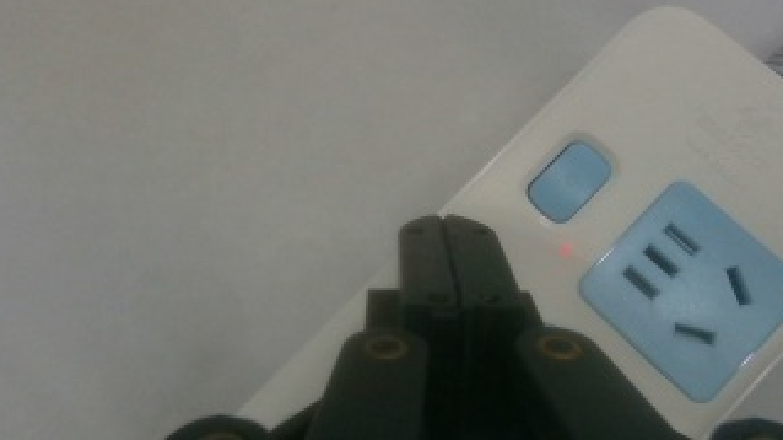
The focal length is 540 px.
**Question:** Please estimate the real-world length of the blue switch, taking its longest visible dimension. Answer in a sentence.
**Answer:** It's about 1.9 centimeters long.

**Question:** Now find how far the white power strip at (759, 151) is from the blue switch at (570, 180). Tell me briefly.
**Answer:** 4.1 centimeters

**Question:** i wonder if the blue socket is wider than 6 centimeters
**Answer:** Nope

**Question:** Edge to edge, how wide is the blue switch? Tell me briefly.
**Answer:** Maybe 1.2 centimeters.

